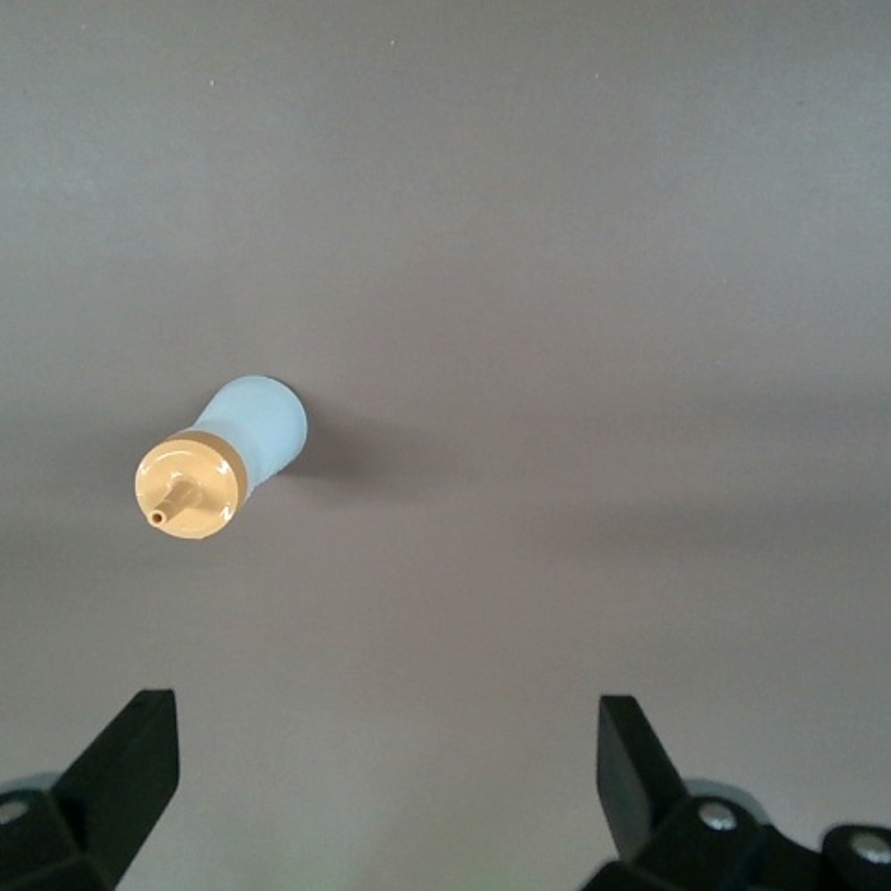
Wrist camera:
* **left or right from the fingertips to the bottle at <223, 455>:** left
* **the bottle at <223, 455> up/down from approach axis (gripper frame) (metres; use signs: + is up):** 0.03
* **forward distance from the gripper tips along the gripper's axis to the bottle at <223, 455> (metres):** 0.21
